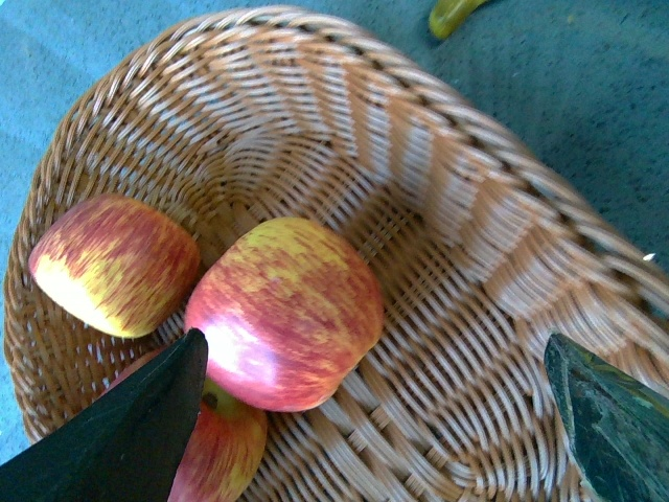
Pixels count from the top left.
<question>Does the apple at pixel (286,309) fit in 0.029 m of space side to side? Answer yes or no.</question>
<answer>no</answer>
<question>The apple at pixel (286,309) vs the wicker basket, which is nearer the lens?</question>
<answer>apple</answer>
